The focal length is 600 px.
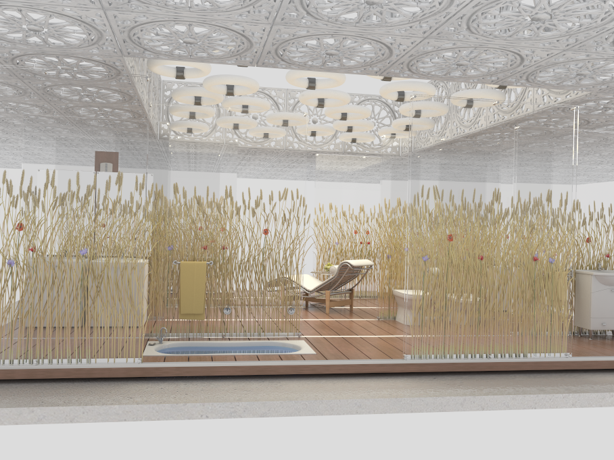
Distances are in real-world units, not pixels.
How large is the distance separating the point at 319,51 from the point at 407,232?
1951 mm

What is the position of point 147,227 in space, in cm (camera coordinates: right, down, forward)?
(-177, -2, 661)

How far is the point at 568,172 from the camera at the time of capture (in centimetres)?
617

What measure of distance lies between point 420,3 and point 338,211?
6932 millimetres

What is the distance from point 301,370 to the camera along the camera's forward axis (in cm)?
569

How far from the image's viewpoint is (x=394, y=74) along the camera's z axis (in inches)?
231

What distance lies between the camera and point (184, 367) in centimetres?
549

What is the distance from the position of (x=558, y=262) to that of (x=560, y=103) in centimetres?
204

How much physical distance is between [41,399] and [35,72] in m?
2.78

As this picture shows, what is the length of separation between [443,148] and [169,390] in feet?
11.3

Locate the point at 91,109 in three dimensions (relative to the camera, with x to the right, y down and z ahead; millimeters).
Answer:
(-1910, -1067, 5300)

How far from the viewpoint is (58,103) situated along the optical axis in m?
5.25

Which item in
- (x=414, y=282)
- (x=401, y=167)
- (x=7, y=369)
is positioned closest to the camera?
(x=7, y=369)

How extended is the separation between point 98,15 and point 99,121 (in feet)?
3.73

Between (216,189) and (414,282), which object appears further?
(216,189)

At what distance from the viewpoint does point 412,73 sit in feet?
19.1

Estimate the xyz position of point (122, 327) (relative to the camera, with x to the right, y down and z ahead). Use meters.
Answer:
(-1.65, 0.88, 5.37)

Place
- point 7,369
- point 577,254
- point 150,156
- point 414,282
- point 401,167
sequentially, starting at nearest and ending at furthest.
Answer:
point 7,369, point 414,282, point 150,156, point 577,254, point 401,167

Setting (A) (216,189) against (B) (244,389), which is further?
(A) (216,189)

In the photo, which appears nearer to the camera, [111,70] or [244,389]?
[244,389]

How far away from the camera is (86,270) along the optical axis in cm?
531

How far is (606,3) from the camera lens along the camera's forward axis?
12.9 ft

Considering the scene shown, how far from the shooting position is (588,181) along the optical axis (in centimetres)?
761
